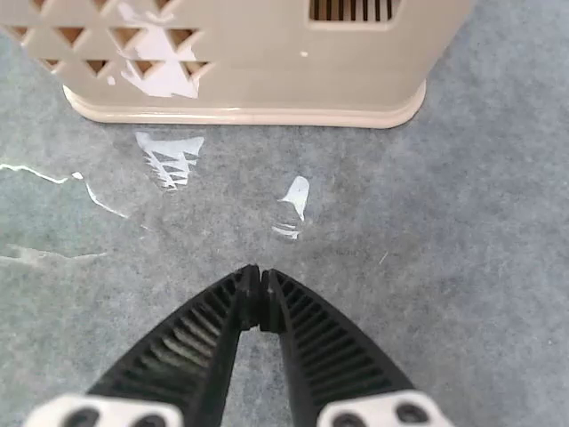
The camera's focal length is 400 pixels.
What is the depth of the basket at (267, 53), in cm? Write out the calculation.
Real size ≈ 13.0 cm
Edge pixels: (43, 64), (434, 64)
Size in the image = 434 - 43 = 391 px
Distance from the camera = focal length * real size / size in the image = 400 * 13.0 / 391 = 13.3 cm
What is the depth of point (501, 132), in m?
0.168
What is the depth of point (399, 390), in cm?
8.2
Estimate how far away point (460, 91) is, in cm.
17.2
